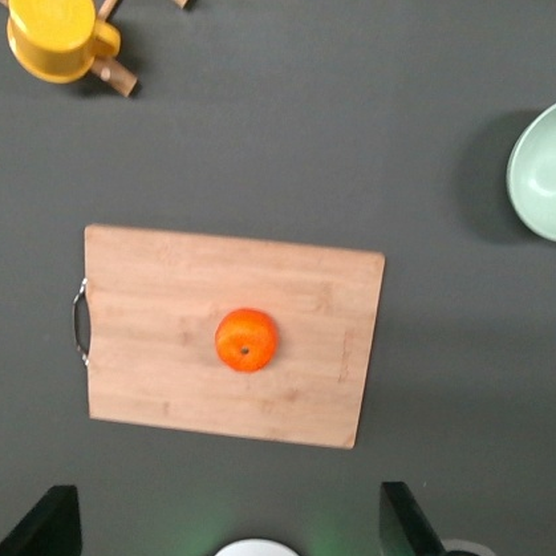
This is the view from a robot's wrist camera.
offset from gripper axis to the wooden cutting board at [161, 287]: Left by 10.7cm, up by 6.5cm.
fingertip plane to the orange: 37.3cm.
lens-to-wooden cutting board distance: 58.3cm.
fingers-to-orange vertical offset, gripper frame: Up by 1.8cm.
